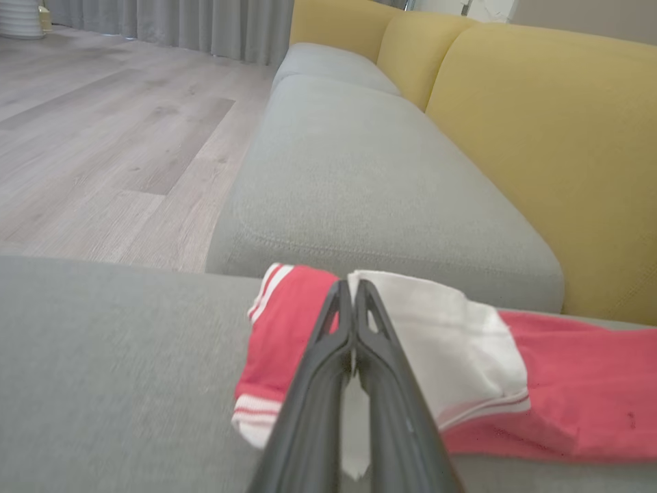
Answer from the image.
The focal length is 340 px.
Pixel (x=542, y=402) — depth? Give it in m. Approx. 0.212 m.
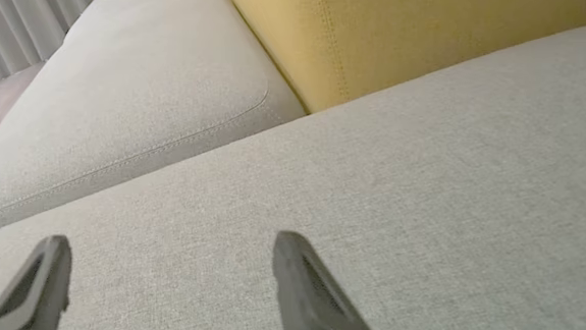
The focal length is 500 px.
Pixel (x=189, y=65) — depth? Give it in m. Approx. 0.772 m.
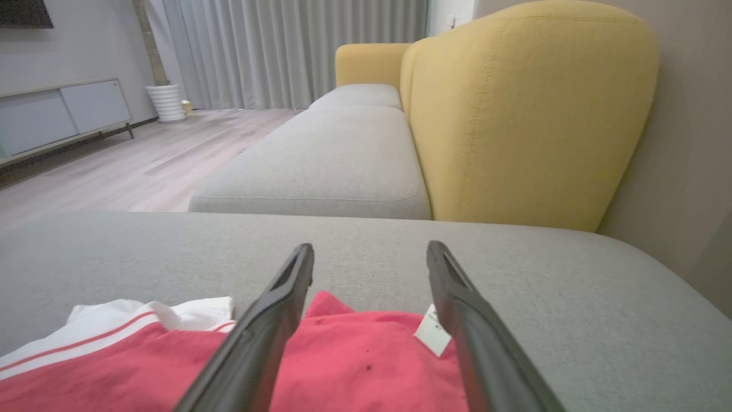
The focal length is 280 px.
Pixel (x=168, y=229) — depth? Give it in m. Approx. 0.423 m.
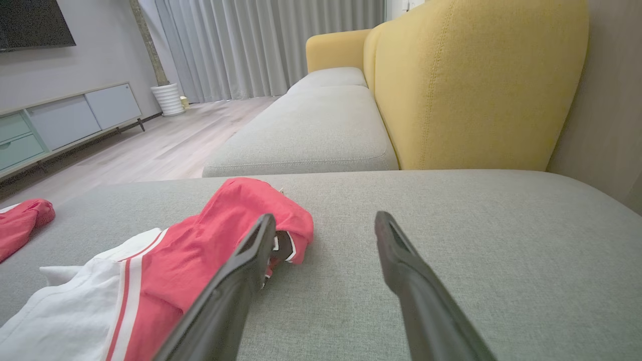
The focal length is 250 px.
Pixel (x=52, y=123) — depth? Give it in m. Approx. 1.775 m.
